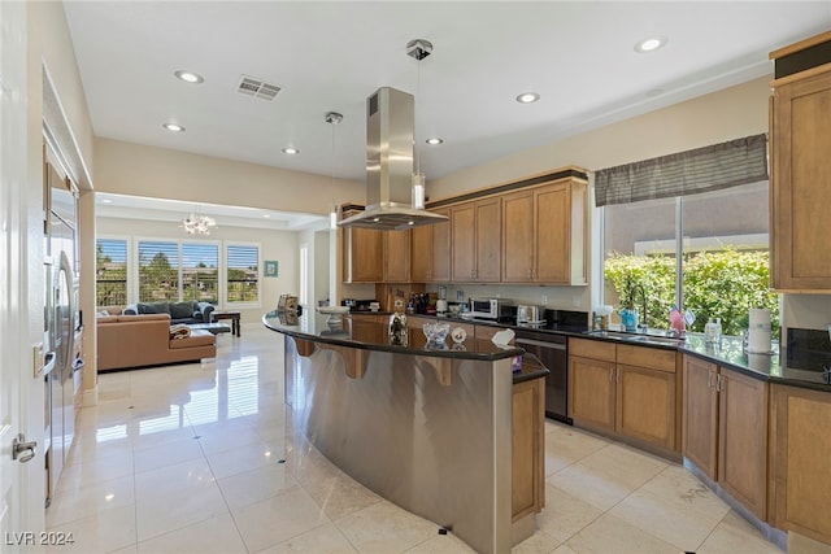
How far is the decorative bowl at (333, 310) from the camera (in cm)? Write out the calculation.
Edges: (316, 310), (349, 310)
Actual span ≈ 32.2 cm
Span in the image = 349 - 316 = 33 px
Focal length ≈ 390 px
Depth = focal length · actual span / span in the image = 390 · 32.2 / 33 = 380.5 cm
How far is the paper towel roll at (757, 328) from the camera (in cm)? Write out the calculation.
Edges: (760, 308), (758, 354)
Actual span ≈ 30.7 cm
Span in the image = √((760 - 758)² + (354 - 308)²) = 46 px
Depth = focal length · actual span / span in the image = 390 · 30.7 / 46 = 260.3 cm
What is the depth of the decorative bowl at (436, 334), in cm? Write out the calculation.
Edges: (422, 329), (450, 329)
Actual span ≈ 16.7 cm
Span in the image = 450 - 422 = 28 px
Depth = focal length · actual span / span in the image = 390 · 16.7 / 28 = 232.6 cm
